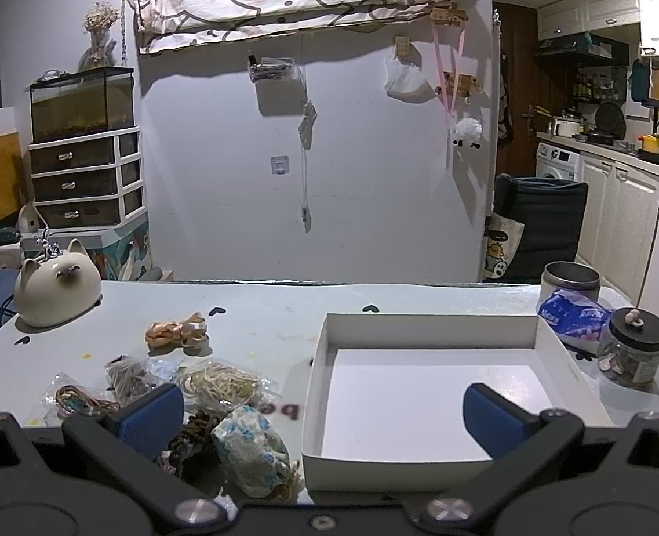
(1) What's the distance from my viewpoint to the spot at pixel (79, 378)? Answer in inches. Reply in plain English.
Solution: Relative to the camera, the spot at pixel (79, 378) sits at a depth of 20.3 inches.
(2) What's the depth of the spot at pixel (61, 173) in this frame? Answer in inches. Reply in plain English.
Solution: The distance from the camera to the spot at pixel (61, 173) is 43.5 inches.
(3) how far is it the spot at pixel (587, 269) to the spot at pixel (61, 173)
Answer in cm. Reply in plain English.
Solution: The spot at pixel (587, 269) and the spot at pixel (61, 173) are 138.6 centimeters apart.
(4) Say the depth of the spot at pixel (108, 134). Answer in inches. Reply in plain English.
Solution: From the lens, the spot at pixel (108, 134) is about 42.6 inches away.
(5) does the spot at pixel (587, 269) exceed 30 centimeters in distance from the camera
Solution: Yes
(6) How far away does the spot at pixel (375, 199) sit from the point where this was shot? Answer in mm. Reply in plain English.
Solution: Relative to the camera, the spot at pixel (375, 199) sits at a depth of 1346 millimeters.
